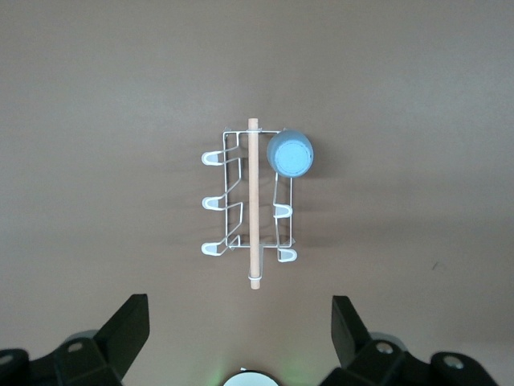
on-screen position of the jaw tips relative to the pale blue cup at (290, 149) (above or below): below
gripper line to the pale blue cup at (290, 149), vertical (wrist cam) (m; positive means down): -0.104
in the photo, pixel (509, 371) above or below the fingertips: below
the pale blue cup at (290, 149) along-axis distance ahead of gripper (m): 0.286
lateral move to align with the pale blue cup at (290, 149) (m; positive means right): +0.053
